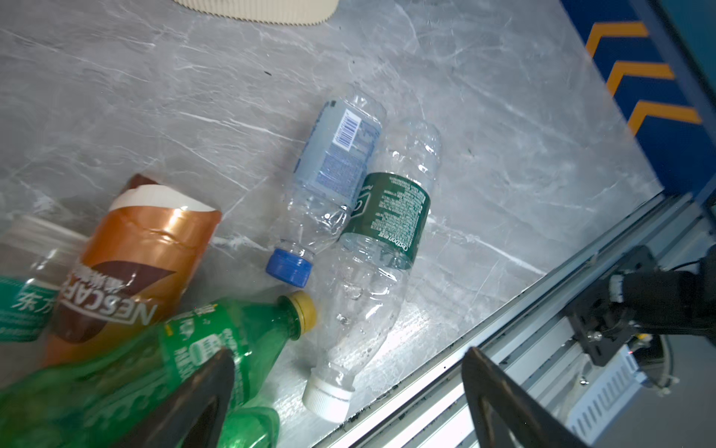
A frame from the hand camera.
> Suppose the green-labelled bottle located at (x=78, y=405) leans over sideways onto the white cap located at (x=326, y=400). Which side of the green-labelled bottle located at (x=78, y=405) should be propped, right or left, camera's view?
right
> After rotating this photo by 360 degrees, is the blue-labelled bottle located at (x=329, y=173) to the left or right of the green-labelled bottle located at (x=78, y=405)?
right
> A time-of-flight sensor at the camera times light round trips. Which gives the longer round trip: the white cap located at (x=326, y=400) or the green-labelled bottle located at (x=78, y=405)?
the white cap
